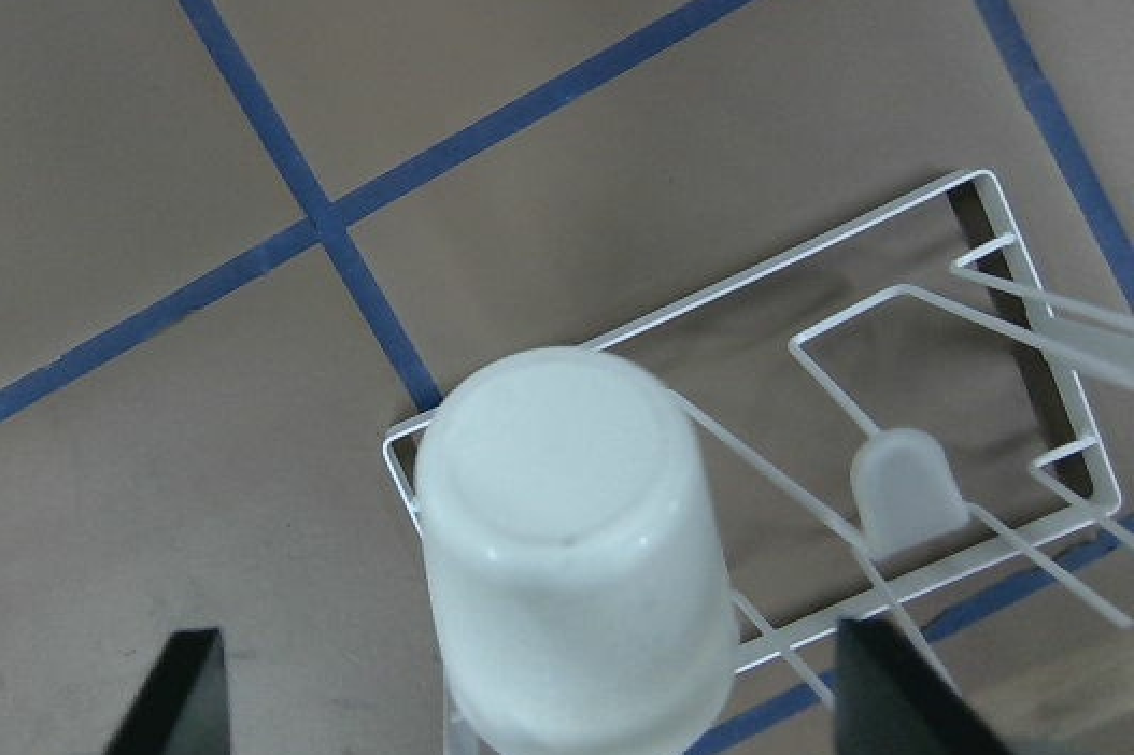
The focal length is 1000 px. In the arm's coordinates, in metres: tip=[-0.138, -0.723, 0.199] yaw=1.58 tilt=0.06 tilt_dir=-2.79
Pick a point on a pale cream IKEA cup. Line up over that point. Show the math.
Pale cream IKEA cup: pixel (577, 575)
Going straight down, the gripper lands at: (514, 567)
Offset right in the image ≈ 0.012 m
Offset up in the image ≈ -0.001 m
Image right, in the arm's axes = (cos(yaw), sin(yaw)) = (cos(1.58), sin(1.58)) = (-0.009, 1.000)
Image up, in the arm's axes = (-sin(yaw), cos(yaw)) = (-1.000, -0.009)
Move = offset right * image right + offset up * image up = 0.012 * (-0.009, 1.000) + (-0.001) * (-1.000, -0.009) = (0.001, 0.012) m
New position = tip + move = (-0.138, -0.723) + (0.001, 0.012) = (-0.137, -0.711) m
Distance to move = sqrt(0.001^2 + 0.012^2) = 0.012 m
Lined up before the move (within 0.02 m)? 0.012 < 0.02, so yes
